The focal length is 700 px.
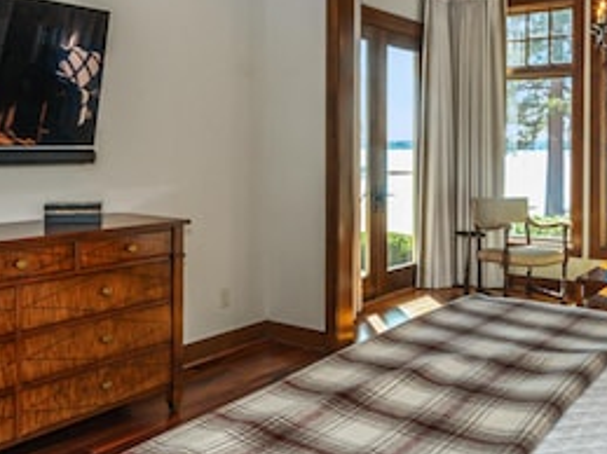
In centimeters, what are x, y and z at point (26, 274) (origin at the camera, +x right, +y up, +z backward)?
(-105, -17, -272)

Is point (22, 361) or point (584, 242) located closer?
point (22, 361)

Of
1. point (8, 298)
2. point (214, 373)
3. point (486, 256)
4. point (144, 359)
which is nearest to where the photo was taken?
point (8, 298)

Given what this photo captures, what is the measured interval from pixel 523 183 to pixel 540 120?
57 centimetres

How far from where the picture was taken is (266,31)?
441 centimetres

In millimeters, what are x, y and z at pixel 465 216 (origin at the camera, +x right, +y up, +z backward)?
(1427, 115, -6142)

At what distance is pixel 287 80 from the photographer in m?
4.37

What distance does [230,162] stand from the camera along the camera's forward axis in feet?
14.1

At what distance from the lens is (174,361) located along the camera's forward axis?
337 cm

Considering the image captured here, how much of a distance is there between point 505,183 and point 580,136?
2.48 feet

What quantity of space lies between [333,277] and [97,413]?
165 centimetres

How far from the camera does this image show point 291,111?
172 inches

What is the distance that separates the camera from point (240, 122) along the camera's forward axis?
4.35m

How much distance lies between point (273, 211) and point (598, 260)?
269cm

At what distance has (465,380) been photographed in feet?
5.93

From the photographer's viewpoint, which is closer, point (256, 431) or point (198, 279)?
point (256, 431)

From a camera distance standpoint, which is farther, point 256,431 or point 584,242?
point 584,242

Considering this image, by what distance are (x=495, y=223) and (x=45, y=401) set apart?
3758 millimetres

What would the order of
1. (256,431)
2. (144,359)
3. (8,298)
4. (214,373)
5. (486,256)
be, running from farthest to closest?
(486,256)
(214,373)
(144,359)
(8,298)
(256,431)

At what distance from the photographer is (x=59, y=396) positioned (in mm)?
2913

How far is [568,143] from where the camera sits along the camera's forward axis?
5.78 meters

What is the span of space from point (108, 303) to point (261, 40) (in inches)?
83.6

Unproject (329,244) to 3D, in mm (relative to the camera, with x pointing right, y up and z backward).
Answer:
(159, -88, -4254)
